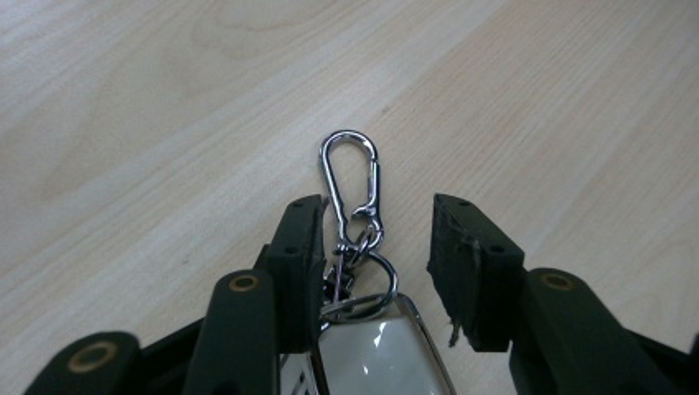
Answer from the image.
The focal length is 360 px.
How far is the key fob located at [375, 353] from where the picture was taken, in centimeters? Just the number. 8.4
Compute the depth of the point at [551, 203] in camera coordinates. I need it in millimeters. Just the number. 141
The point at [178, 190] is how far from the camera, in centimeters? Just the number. 12.2
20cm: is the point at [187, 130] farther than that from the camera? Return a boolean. False
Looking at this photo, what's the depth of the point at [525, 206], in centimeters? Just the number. 13.9
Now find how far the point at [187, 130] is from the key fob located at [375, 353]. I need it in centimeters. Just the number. 9.8
